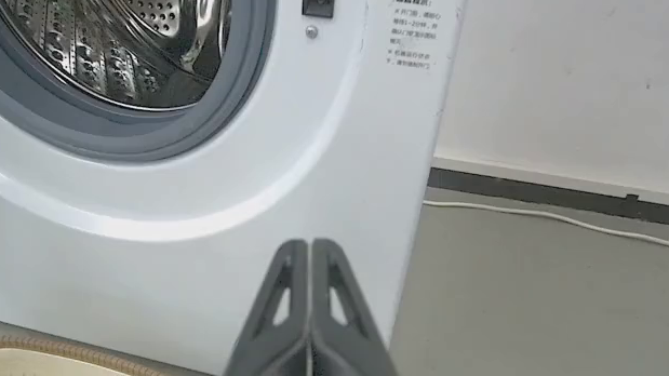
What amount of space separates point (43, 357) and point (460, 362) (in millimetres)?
516

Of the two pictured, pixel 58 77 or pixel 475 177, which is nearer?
pixel 58 77

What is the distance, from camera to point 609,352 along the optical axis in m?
0.744

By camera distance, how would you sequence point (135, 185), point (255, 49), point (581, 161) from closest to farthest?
point (255, 49), point (135, 185), point (581, 161)

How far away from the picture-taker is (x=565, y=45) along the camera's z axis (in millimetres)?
853

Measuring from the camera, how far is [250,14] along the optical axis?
412 mm

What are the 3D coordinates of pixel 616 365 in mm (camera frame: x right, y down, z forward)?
(391, 245, 728)

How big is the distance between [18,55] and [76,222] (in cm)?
17.5

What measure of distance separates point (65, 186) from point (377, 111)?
33.0 centimetres

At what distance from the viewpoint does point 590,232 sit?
0.969m

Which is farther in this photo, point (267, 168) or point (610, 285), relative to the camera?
point (610, 285)

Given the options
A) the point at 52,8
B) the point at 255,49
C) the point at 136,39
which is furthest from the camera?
the point at 136,39

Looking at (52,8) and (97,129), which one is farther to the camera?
(52,8)

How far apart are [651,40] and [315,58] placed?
63.8cm

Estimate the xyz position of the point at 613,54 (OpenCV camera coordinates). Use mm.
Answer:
(412, -194, 849)

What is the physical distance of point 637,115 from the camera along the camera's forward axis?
884 mm

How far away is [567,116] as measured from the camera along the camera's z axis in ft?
2.954

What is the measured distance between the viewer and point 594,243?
0.944m

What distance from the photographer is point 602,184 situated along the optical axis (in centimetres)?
93.7

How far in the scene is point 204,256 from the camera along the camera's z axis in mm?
516

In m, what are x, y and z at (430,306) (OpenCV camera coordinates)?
(0.145, 0.176, 0.792)

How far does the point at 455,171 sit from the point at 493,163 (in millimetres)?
64

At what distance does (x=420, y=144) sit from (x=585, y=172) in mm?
636
